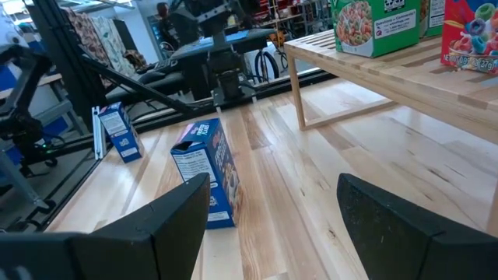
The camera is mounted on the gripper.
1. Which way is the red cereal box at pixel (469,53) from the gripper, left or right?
right
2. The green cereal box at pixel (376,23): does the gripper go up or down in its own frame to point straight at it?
up
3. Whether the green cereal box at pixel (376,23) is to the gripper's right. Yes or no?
yes
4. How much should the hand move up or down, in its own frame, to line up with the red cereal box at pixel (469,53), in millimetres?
53 up
